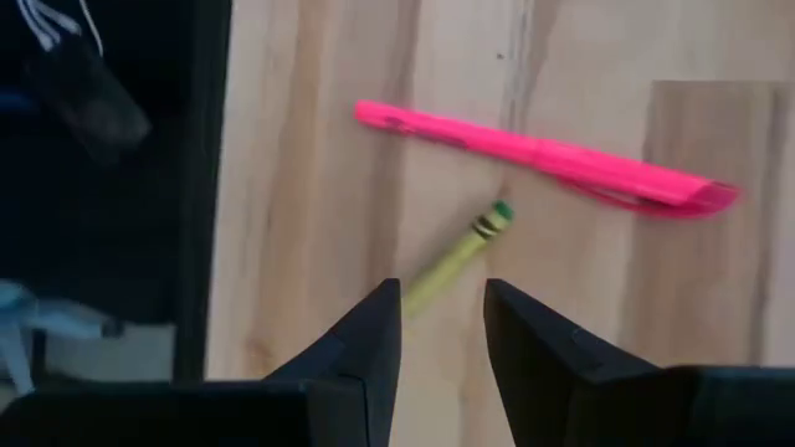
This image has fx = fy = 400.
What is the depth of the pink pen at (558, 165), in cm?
14.9
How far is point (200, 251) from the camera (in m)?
0.205
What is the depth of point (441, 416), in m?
0.169
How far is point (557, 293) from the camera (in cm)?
15.3
